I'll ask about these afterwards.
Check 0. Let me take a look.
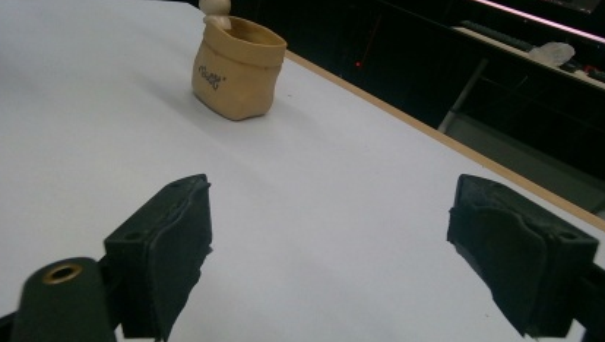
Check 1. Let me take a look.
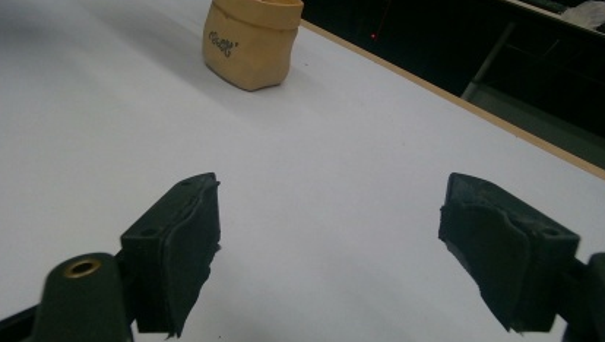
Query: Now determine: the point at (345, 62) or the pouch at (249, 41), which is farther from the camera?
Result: The point at (345, 62)
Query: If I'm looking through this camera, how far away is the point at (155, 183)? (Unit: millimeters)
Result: 180 mm
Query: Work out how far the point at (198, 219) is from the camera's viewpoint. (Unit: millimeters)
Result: 78 mm
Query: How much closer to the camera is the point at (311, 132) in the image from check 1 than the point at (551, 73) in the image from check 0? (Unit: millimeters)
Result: 652 mm
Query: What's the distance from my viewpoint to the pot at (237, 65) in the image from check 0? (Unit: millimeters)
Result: 277 mm
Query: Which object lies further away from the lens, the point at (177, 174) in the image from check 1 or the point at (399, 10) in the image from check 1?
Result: The point at (399, 10) in the image from check 1
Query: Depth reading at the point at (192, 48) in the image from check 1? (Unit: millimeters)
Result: 330 mm
